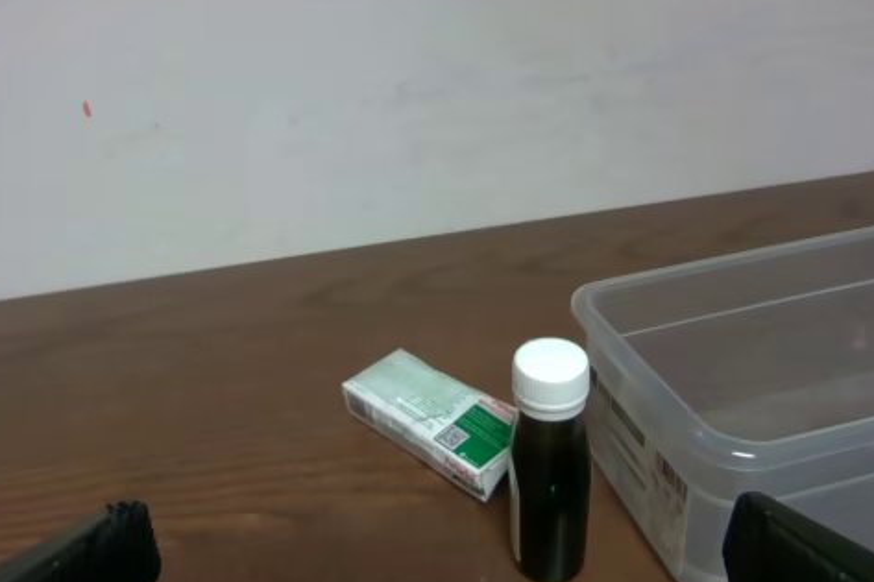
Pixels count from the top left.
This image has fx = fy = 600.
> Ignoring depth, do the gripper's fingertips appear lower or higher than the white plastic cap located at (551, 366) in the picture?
lower
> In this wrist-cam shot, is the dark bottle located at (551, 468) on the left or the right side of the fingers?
right
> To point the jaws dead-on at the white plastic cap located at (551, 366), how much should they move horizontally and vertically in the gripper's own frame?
0.048 meters to the right, 0.046 meters down
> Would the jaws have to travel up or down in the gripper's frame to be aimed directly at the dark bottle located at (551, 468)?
down
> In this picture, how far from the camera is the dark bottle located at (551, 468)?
about 0.240 meters
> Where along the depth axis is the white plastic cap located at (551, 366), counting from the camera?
about 0.228 meters
